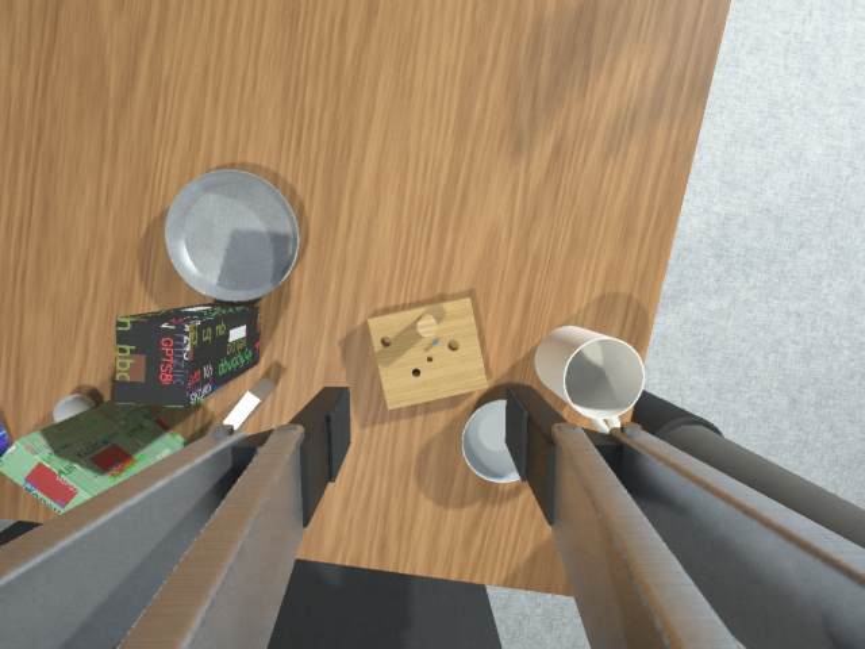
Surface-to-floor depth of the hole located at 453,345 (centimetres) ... 0.7 cm
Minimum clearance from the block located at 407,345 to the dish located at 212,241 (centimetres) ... 8.5 cm
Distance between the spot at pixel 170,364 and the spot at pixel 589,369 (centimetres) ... 38.0 cm
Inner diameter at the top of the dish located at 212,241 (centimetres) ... 11.8 cm
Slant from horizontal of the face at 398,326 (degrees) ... 0°
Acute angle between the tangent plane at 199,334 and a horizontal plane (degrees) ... 90°
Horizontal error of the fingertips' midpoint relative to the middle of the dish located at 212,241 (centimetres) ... 18.3 cm
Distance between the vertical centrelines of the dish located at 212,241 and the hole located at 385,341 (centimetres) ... 17.1 cm
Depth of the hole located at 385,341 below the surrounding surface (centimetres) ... 0.9 cm
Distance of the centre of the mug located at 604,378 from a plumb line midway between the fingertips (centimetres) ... 16.9 cm
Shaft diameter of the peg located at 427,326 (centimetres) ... 1.9 cm
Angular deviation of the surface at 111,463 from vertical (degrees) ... 0°
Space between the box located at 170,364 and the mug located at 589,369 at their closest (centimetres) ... 27.9 cm
